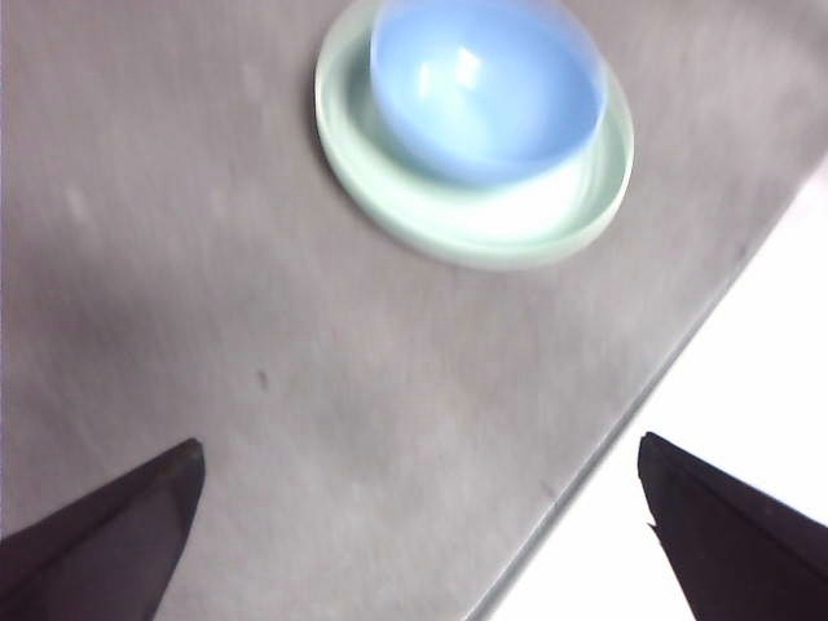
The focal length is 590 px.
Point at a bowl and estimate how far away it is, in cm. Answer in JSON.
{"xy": [490, 80], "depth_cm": 38.0}
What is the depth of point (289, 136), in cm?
34.4
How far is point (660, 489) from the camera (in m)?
0.110
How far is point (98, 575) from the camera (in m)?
0.089
